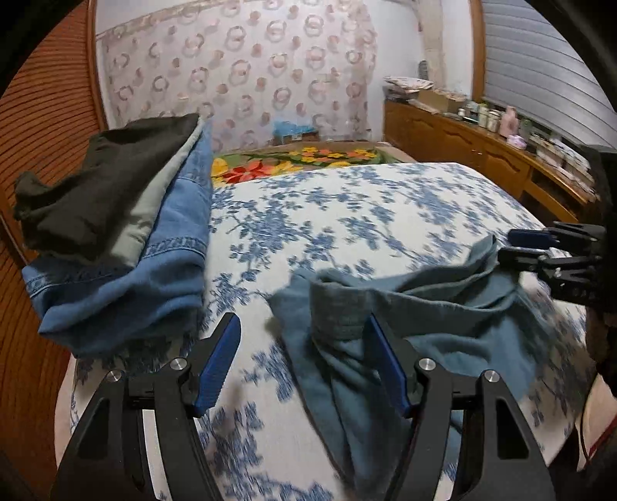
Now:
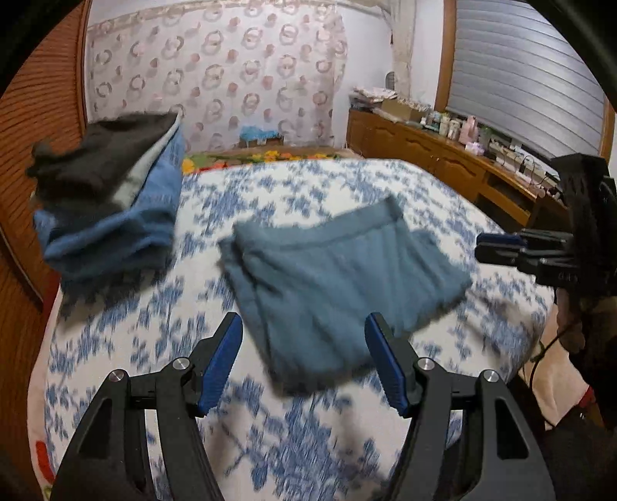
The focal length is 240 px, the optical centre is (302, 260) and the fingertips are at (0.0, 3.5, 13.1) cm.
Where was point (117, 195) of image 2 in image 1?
[117, 246]
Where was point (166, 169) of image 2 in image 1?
[187, 191]
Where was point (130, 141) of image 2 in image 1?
[140, 156]
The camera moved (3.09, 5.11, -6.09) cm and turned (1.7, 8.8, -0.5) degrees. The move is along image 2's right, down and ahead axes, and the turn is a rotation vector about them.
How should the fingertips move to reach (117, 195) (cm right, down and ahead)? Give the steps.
In image 1: (117, 246)
Lens distortion: too large to triangulate
Depth by eye ≈ 16.2 cm
Right of the camera ≈ -16.8 cm
Down from the camera ≈ -5.8 cm
From the fingertips = (right, down, depth) − fingertips = (-16.8, -5.8, 16.2) − (0.0, 3.5, 13.1) = (-16.8, -9.3, 3.1) cm
Between the fingers? no
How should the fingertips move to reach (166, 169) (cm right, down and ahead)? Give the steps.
In image 1: (187, 191)
Lens distortion: too large to triangulate
Depth by eye ≈ 23.0 cm
Right of the camera ≈ -15.8 cm
Down from the camera ≈ -10.6 cm
From the fingertips = (right, down, depth) − fingertips = (-15.8, -10.6, 23.0) − (0.0, 3.5, 13.1) = (-15.8, -14.1, 9.9) cm
Between the fingers? no
